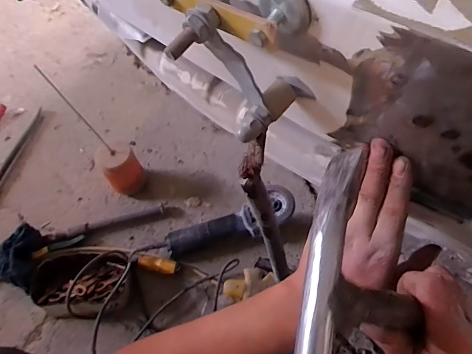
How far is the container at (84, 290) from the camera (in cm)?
76.7
